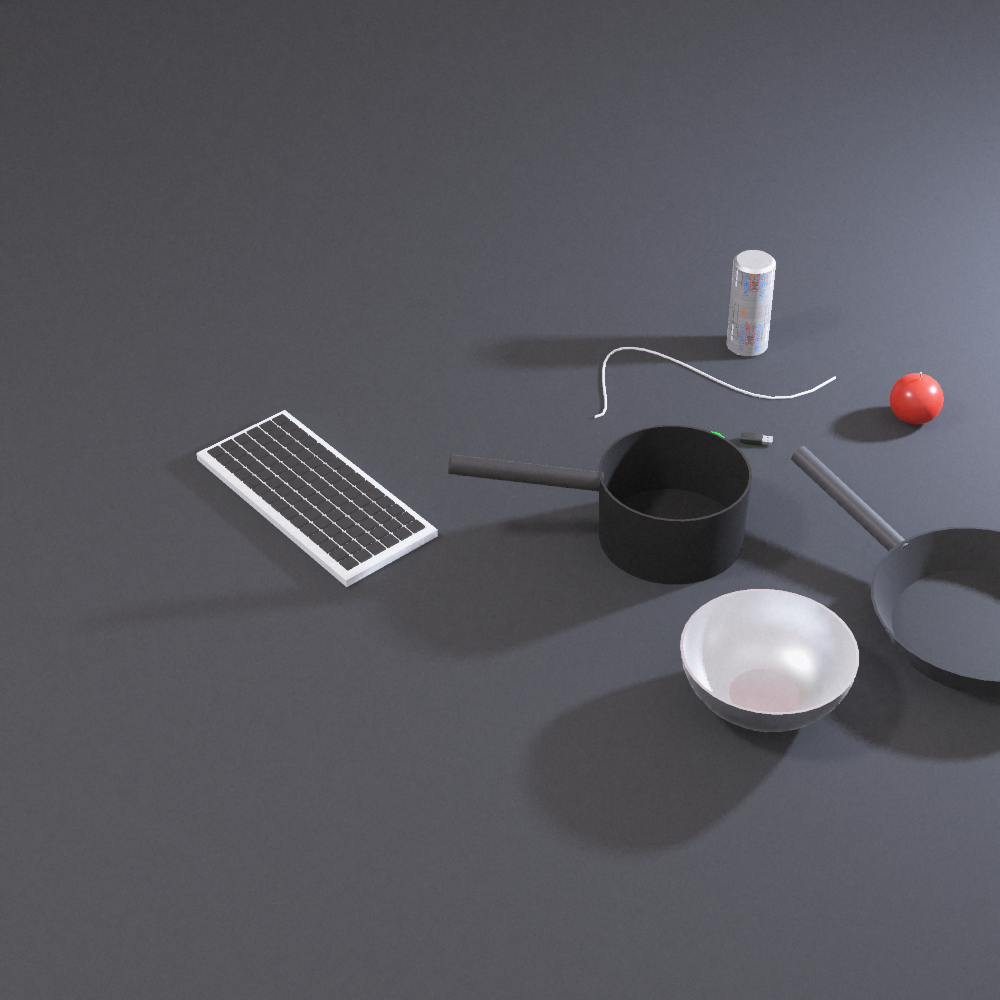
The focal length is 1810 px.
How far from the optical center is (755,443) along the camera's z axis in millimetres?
2199

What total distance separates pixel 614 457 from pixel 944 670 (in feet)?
1.473

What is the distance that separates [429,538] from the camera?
2071mm

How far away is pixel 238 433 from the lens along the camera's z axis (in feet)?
7.257

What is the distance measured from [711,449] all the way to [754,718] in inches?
15.98

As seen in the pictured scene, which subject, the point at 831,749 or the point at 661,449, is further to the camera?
the point at 661,449

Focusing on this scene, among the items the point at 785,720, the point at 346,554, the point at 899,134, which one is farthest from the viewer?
the point at 899,134

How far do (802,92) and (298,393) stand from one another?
108.0 cm

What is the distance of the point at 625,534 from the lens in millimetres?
1995

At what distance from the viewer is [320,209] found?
8.659ft

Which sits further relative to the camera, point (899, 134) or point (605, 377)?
point (899, 134)

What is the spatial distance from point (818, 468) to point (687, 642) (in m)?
0.313

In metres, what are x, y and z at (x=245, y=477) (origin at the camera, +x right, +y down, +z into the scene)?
(-0.300, -0.027, 2.142)

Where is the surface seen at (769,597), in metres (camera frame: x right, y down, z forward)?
(0.283, 0.102, 1.908)

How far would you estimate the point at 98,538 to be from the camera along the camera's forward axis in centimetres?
208.7

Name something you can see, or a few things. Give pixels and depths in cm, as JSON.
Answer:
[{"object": "can", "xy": [750, 303], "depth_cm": 228.5}, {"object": "bowl", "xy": [768, 659], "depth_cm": 191.3}]

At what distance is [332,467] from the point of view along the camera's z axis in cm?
215.6

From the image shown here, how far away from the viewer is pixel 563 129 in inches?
110.72
